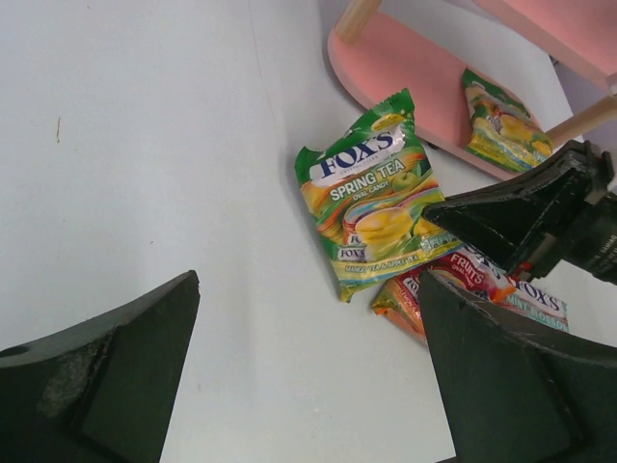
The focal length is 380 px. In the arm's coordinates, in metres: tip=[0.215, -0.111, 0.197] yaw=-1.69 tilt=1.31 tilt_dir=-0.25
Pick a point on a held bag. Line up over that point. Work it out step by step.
Held bag: at (376, 197)
Spot straight below the gripper: (213, 338)
Gap right in the image: about 0.125 m
Gap up in the image: about 0.126 m
Image right, in the arm's axes = (cos(yaw), sin(yaw)) = (cos(-1.69), sin(-1.69)) = (-0.119, -0.993)
Image up, in the arm's axes = (-sin(yaw), cos(yaw)) = (0.993, -0.119)
Move = gap right * image right + gap up * image up = 0.125 * (-0.119, -0.993) + 0.126 * (0.993, -0.119) = (0.110, -0.139) m
New position = tip + move = (0.215, -0.111) + (0.110, -0.139) = (0.325, -0.250) m
Length of the move = sqrt(0.110^2 + (-0.139)^2) = 0.177 m
Lined up already (within 0.02 m)? 0.177 >= 0.02, so no
